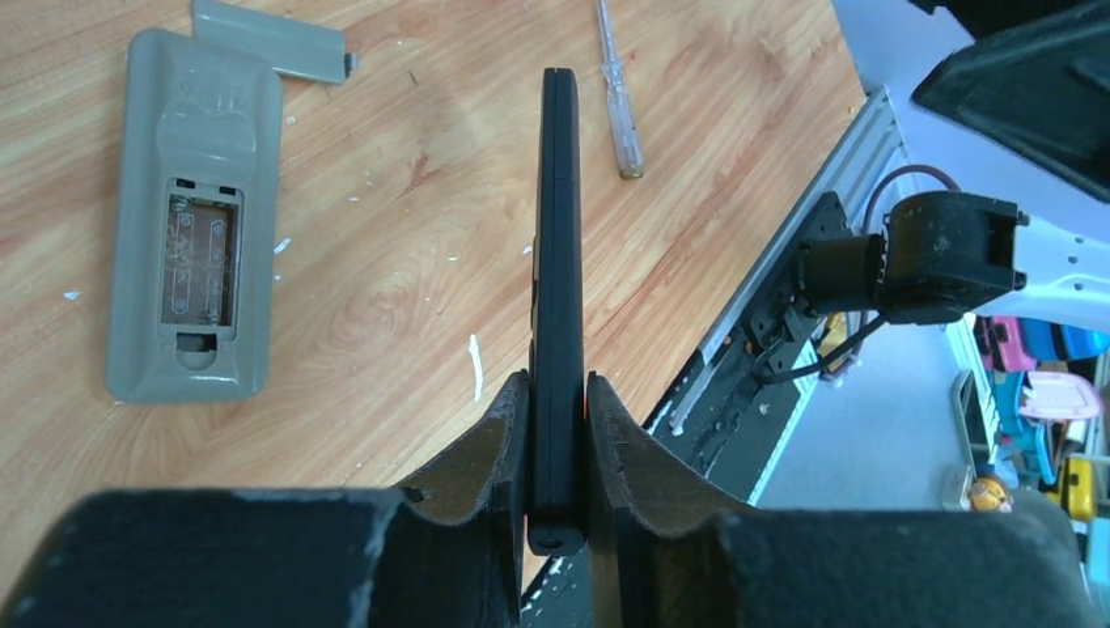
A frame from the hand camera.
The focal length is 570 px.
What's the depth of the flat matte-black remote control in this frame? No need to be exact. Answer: Approx. 15 cm
